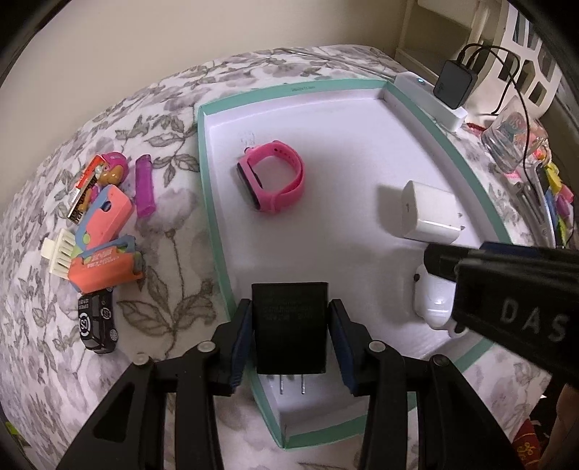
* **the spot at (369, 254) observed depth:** 15.1 cm
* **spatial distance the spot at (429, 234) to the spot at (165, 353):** 20.8 cm
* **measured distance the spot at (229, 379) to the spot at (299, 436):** 8.1 cm
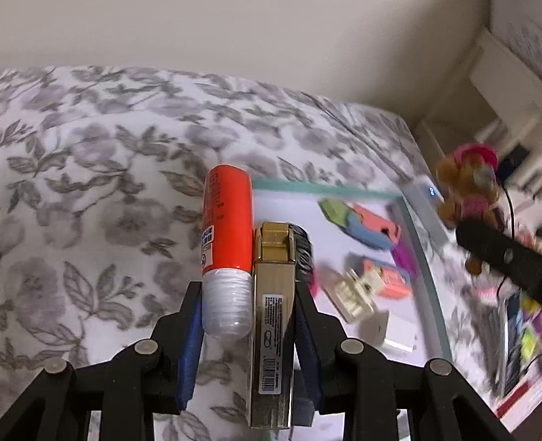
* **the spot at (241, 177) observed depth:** 12.8 cm
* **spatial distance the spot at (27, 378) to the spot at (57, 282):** 9.9 cm
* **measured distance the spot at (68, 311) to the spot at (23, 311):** 4.9 cm
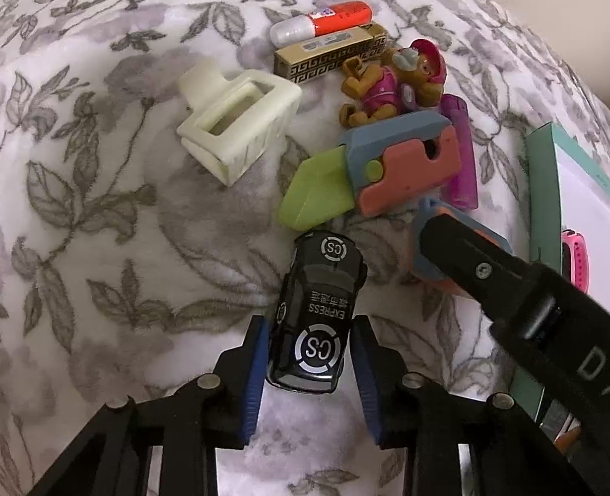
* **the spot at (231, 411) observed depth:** 7.0 cm
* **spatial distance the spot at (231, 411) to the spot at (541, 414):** 18.5 cm
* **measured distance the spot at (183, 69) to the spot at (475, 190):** 18.6 cm
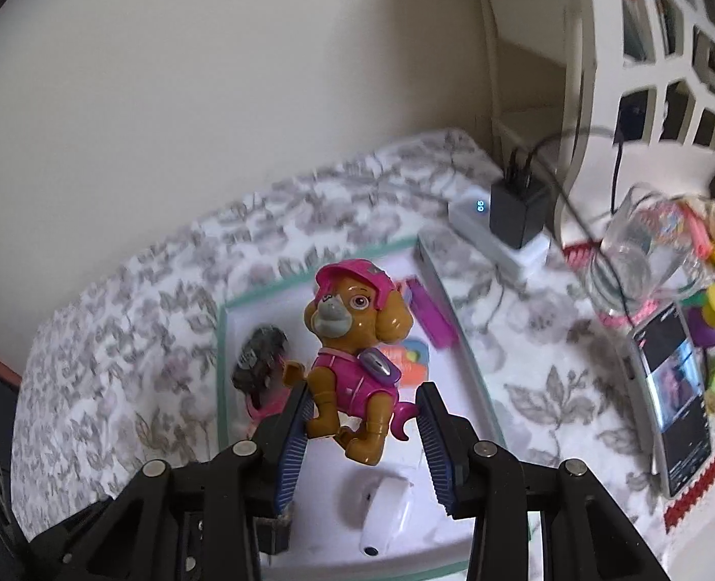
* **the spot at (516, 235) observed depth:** 25.0 cm
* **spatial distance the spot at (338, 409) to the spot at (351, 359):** 1.9 cm
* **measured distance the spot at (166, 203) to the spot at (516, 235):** 56.0 cm
